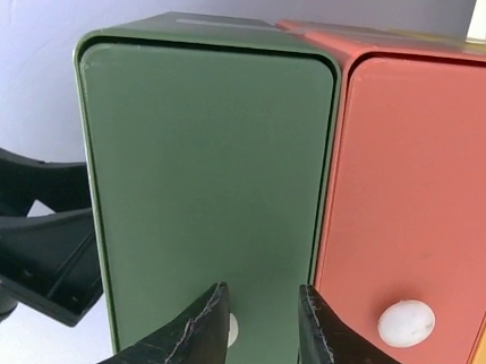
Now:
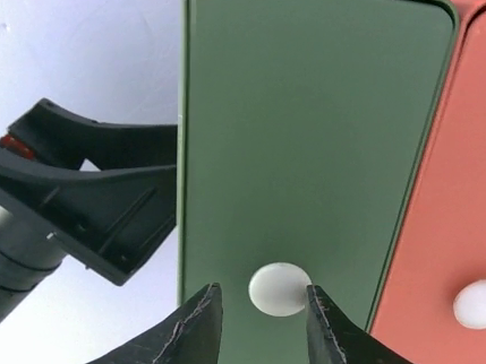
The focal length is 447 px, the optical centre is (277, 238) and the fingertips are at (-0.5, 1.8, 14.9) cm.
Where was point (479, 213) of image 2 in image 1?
[392, 239]
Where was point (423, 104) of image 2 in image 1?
[321, 148]
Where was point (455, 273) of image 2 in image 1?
[376, 296]
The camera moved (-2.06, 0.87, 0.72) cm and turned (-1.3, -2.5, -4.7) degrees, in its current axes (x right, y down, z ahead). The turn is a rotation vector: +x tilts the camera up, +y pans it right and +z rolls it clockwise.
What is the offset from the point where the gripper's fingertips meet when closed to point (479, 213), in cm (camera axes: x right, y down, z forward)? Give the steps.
Match in image 1: (392, 239)
Lens distortion: small
With the camera's turn undone = (392, 239) rotated by (1.3, 2.5, 4.7) degrees = (413, 239)
Disparity in x = 413 - 479 = -66 px
Pixels from centre = 413 - 277 = 136 px
Depth = (focal length · move right - pixels from centre · move ahead) / disparity = (447 · (-2.06) - 136 · 0.72) / (-66) = (-920.82 - 97.92) / (-66) = -1018.74 / (-66) = 15.4 cm
Right of the camera = (x - centre x) · depth / focal length = (479 - 277) · 15.4 / 447 = 7.0 cm
Down from the camera = (y - centre y) · depth / focal length = (213 - 238) · 15.4 / 447 = -0.9 cm
From the fingertips = (right, down, depth) - fingertips = (7.0, -0.9, 15.4) - (-0.5, 1.8, 14.9) = (7.5, -2.7, 0.5) cm
Between the fingers? no
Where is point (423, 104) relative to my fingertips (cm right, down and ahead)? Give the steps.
Match in image 1: (321, 148)
Lens distortion: small
With the camera's turn undone = (321, 148) rotated by (1.3, 2.5, 4.7) degrees = (349, 142)
Disparity in x = 349 - 423 = -74 px
Pixels from centre = 349 - 277 = 72 px
Depth = (focal length · move right - pixels from centre · move ahead) / disparity = (447 · (-2.06) - 72 · 0.72) / (-74) = (-920.82 - 51.84) / (-74) = -972.66 / (-74) = 13.1 cm
Right of the camera = (x - centre x) · depth / focal length = (423 - 277) · 13.1 / 447 = 4.3 cm
Down from the camera = (y - centre y) · depth / focal length = (104 - 238) · 13.1 / 447 = -3.9 cm
From the fingertips = (right, down, depth) - fingertips = (4.3, -3.9, 13.1) - (-0.5, 1.8, 14.9) = (4.8, -5.7, -1.8) cm
Between the fingers? no
